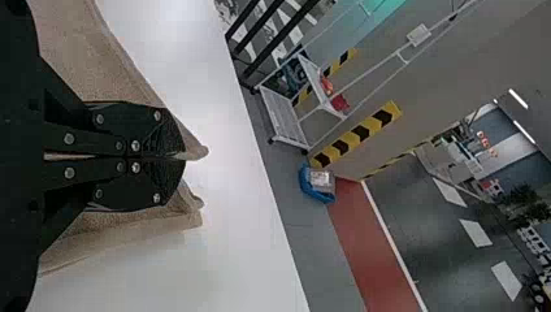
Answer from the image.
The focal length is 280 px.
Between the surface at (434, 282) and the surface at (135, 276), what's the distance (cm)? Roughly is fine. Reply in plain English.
Straight-line distance, the surface at (434, 282) to the surface at (135, 276): 334 centimeters.
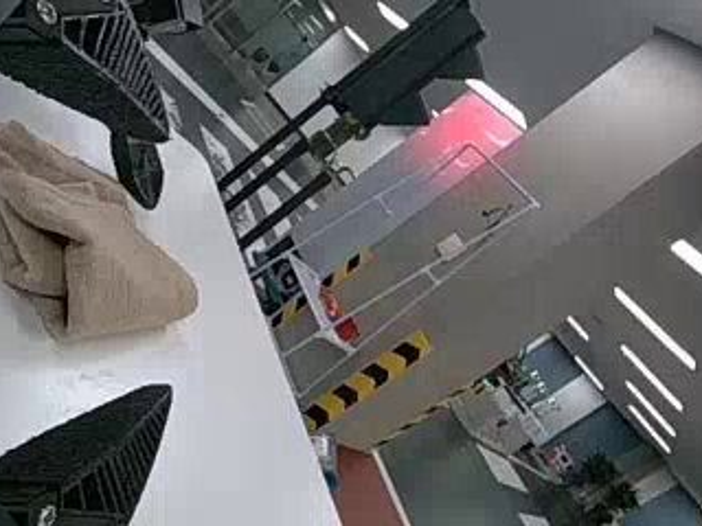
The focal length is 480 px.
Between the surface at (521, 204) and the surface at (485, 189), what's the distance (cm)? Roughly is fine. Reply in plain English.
Straight-line distance, the surface at (521, 204) to the surface at (485, 189): 23 centimeters.
